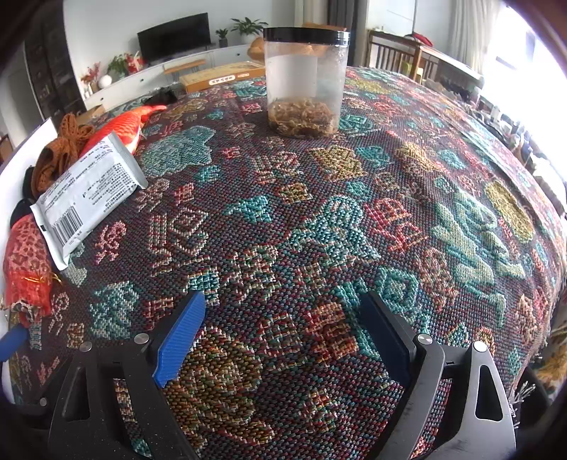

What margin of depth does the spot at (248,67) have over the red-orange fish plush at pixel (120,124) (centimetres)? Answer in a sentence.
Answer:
Depth difference is 18.6 cm.
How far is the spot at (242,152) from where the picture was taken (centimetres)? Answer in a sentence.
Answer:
The depth is 20.0 cm.
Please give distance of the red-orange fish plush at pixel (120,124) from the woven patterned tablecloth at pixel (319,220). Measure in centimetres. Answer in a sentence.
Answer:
It comes to 25.7 cm.
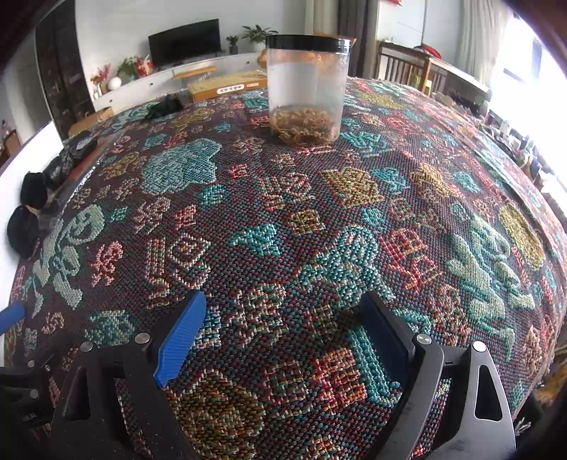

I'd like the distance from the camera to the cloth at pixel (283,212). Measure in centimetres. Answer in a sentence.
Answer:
That's 15.9 cm.
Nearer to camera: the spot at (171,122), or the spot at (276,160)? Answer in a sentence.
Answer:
The closer one is the spot at (276,160).
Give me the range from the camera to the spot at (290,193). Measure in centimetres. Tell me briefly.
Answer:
About 17.2 cm.
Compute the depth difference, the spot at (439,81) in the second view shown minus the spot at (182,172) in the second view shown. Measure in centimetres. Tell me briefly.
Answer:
Something like 152.3 cm.
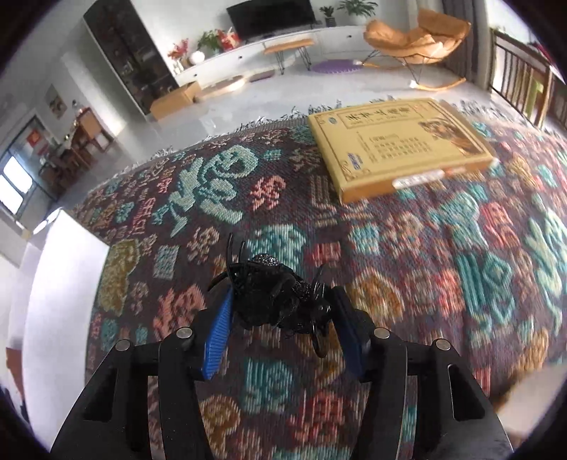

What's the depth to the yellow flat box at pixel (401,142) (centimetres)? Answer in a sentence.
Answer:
It's 17.2 cm away.
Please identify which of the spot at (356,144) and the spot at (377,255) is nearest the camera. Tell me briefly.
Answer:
Closer: the spot at (377,255)
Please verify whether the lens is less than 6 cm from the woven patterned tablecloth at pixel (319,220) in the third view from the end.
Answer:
no
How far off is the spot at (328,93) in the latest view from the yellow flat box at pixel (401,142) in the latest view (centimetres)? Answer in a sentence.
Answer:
I get 148.6 cm.
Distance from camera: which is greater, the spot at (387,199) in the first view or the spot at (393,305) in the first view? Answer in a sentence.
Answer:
I think the spot at (387,199) in the first view.
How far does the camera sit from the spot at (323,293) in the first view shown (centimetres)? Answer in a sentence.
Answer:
The spot at (323,293) in the first view shown sits about 12.0 cm away.
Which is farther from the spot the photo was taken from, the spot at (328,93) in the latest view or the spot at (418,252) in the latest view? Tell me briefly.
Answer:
The spot at (328,93) in the latest view.
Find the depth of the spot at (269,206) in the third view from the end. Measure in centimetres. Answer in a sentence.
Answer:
The spot at (269,206) in the third view from the end sits about 15.9 cm away.
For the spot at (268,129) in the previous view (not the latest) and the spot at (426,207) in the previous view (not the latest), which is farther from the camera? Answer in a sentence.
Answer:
I'd go with the spot at (268,129) in the previous view (not the latest).
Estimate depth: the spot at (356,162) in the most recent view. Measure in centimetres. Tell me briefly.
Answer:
About 17.1 cm.
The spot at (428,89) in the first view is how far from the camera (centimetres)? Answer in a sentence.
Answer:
The spot at (428,89) in the first view sits about 45.0 cm away.
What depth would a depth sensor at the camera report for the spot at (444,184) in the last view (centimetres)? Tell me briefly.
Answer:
Depth: 15.7 cm.
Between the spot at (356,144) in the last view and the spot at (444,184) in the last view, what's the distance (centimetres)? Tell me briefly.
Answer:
Estimated: 9.2 cm.
